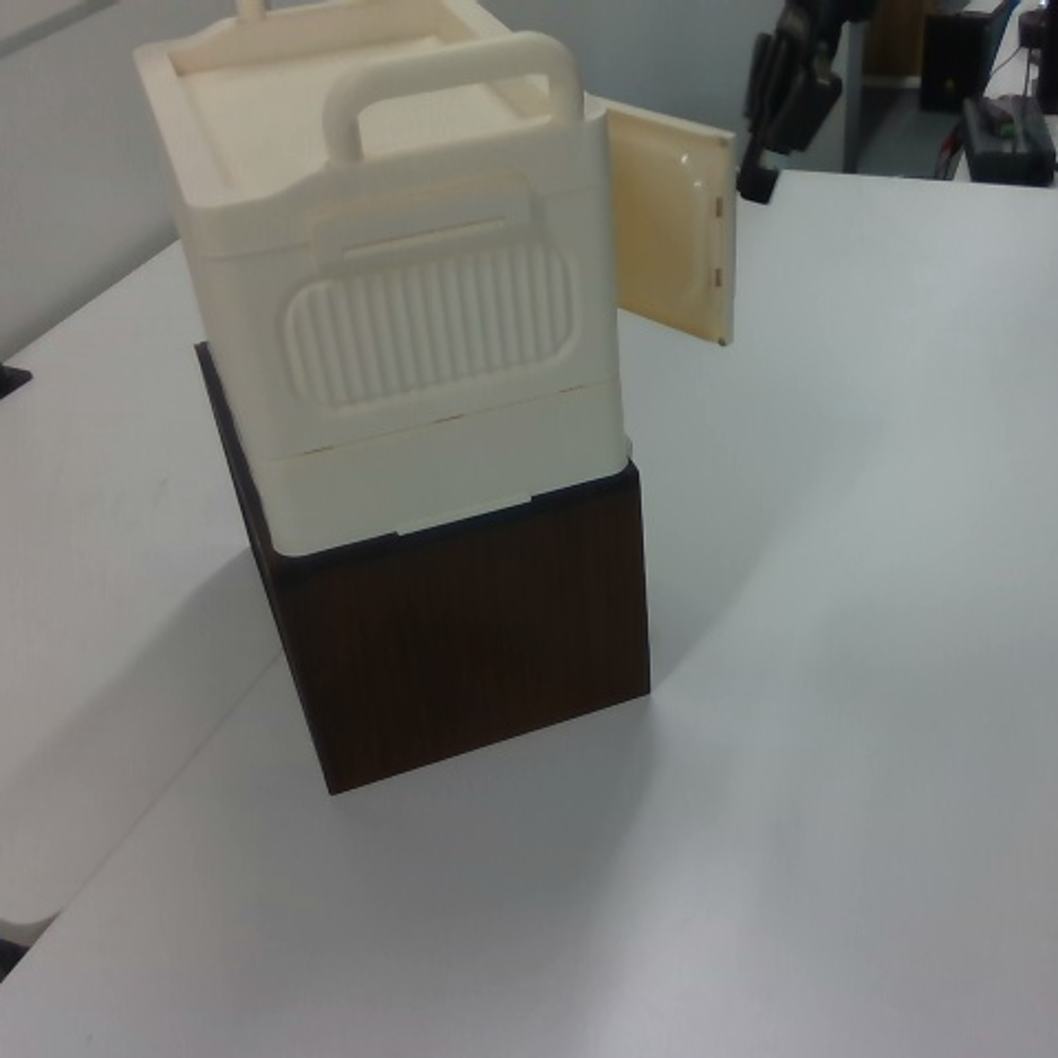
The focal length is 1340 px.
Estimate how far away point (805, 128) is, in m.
0.874
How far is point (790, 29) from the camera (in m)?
0.882
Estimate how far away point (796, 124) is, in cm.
89.2
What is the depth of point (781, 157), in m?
0.899
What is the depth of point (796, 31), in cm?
86.9
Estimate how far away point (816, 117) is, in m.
0.858
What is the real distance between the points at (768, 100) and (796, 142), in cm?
3.4
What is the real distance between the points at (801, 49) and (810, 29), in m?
0.013
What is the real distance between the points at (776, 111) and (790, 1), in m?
0.069
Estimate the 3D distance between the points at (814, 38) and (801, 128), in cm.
6.3
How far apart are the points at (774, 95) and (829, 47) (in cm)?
4.7
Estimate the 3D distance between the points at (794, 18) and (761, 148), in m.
0.084
